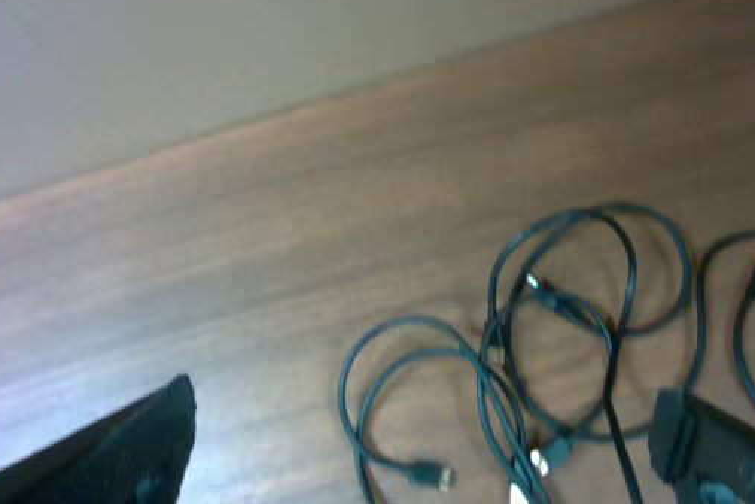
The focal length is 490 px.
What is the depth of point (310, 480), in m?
0.342
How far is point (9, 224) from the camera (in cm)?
52.0
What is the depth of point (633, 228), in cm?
40.6
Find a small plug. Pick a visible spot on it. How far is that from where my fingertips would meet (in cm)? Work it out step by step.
Where the fingertips would meet: pixel (428, 412), depth: about 9.5 cm
Small plug: pixel (432, 474), depth: about 32.6 cm
Ahead = object depth - fingertip depth = 32.6 - 9.5 = 23.1 cm
Right of the fingertips: about 0.2 cm
Down from the fingertips: about 12.8 cm
Total distance = sqrt(ahead^2 + right^2 + down^2) = sqrt(23.1^2 + 0.2^2 + 12.8^2) = 26.4 cm
